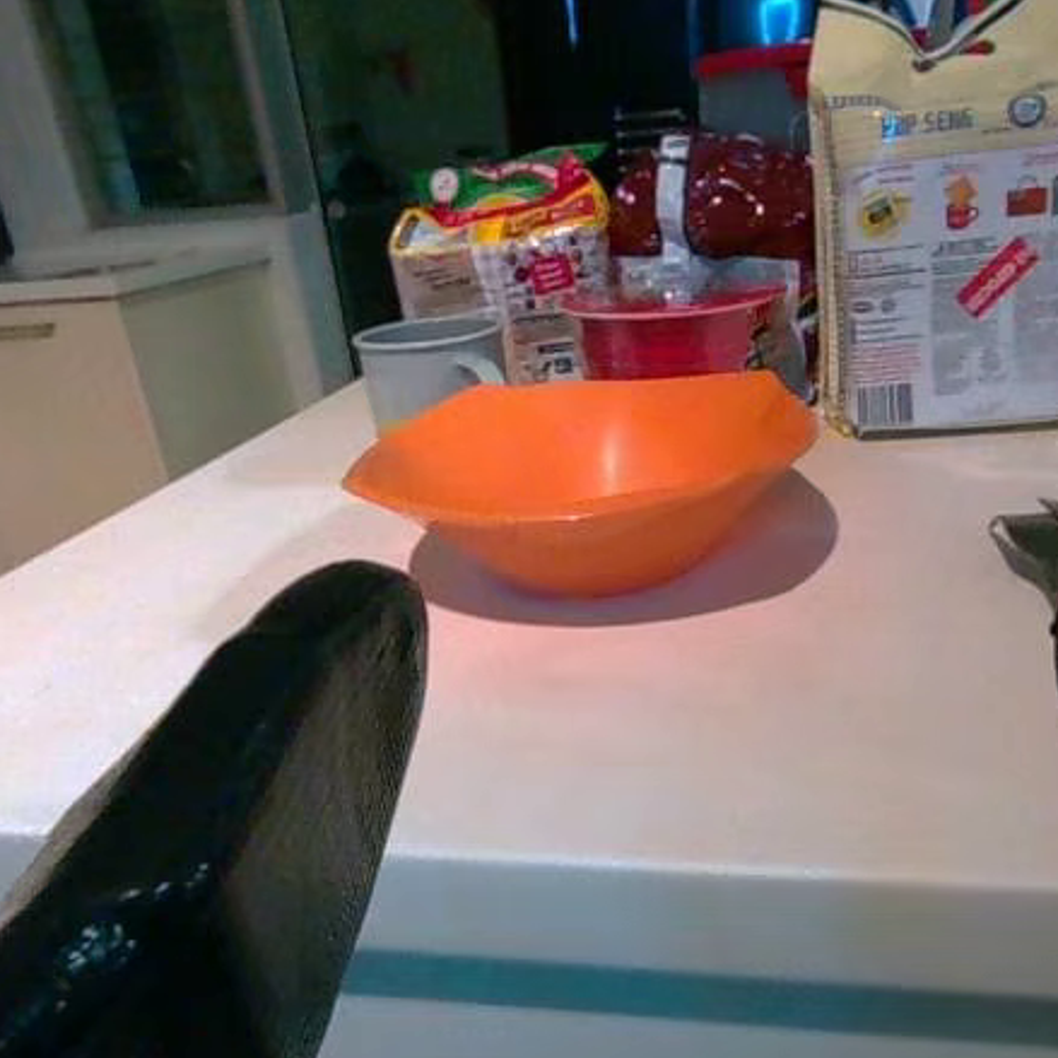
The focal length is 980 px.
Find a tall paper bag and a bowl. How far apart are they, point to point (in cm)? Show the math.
Tall paper bag: pixel (960, 210), depth ≈ 48.8 cm
Bowl: pixel (586, 473), depth ≈ 46.0 cm
Gap in the image plane ≈ 22.7 cm
Depth gap = 48.8 - 46.0 = 2.8 cm
Straight-line distance = √(gap in the image plane² + depth gap²) = √(22.7² + 2.8²) = 22.9 cm
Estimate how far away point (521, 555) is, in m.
0.344
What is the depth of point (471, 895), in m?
0.248
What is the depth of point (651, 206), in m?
0.611
